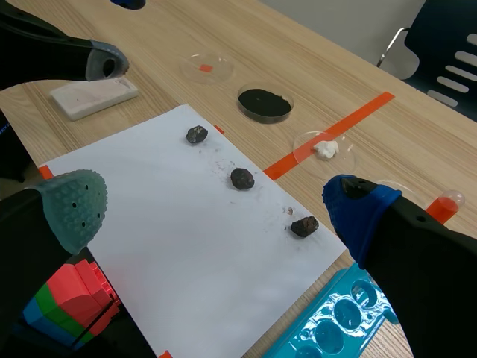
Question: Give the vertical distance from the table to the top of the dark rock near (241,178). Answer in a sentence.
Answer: It reaches 0.02 metres.

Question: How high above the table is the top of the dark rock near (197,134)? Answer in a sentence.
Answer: Its top is 0.02 metres up.

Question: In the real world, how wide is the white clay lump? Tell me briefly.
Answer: Around 0.03 metres across.

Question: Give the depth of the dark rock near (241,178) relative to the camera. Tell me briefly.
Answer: Around 0.34 metres.

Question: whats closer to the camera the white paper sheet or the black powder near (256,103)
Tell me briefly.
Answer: Looks like the white paper sheet.

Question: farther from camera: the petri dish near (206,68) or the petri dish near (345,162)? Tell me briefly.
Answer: The petri dish near (206,68), by depth.

